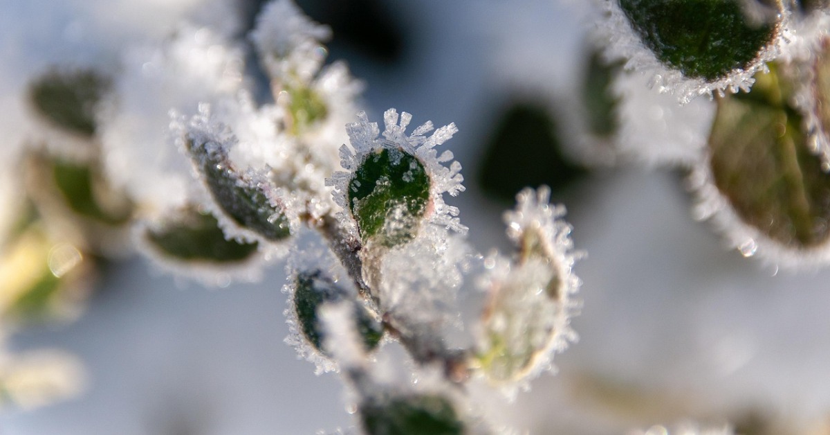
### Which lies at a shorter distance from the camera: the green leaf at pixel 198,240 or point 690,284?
the green leaf at pixel 198,240

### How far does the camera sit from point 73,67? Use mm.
144 mm

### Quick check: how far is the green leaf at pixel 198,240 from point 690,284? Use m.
0.075 m

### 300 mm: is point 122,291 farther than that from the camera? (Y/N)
N

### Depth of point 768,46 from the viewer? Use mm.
93 mm

